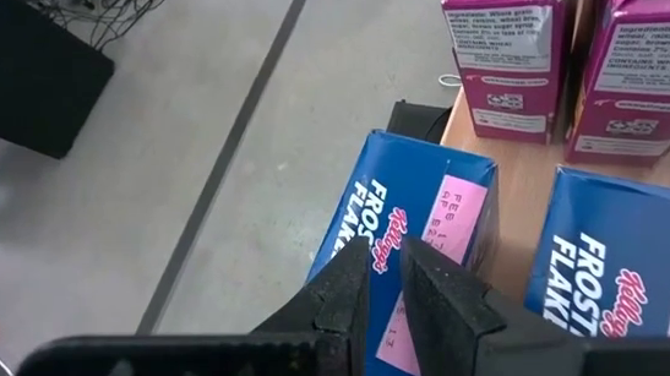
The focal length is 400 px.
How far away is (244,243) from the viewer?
1452 mm

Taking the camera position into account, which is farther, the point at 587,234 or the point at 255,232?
the point at 255,232

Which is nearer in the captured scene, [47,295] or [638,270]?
[638,270]

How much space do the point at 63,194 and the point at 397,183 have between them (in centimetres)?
227.7

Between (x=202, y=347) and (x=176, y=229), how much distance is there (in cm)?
168.8

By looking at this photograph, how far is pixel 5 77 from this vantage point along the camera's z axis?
5.652 ft

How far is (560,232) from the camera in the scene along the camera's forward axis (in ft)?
0.310

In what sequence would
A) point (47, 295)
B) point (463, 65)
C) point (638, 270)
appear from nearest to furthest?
point (638, 270), point (463, 65), point (47, 295)

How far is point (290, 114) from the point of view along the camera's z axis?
154.7cm

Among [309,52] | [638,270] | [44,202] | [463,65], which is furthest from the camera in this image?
[44,202]

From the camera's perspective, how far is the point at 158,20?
209.8cm

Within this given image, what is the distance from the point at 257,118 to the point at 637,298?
1601 millimetres

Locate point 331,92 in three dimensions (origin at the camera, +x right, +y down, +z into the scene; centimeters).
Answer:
(-1.3, -36.4, 150.5)

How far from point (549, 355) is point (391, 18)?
1.618m

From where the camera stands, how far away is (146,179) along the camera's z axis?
5.767ft

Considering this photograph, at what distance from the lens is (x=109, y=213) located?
1.785 meters

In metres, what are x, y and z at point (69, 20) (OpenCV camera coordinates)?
(-1.620, -1.025, 2.446)

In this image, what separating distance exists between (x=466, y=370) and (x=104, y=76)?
2.423 m

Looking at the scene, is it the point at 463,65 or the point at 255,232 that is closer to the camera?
the point at 463,65

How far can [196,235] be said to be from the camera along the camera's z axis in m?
1.551

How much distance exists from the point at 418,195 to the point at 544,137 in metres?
0.132

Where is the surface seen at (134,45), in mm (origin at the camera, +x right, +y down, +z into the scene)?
(-1061, -753, 2116)

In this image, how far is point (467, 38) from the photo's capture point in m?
0.149
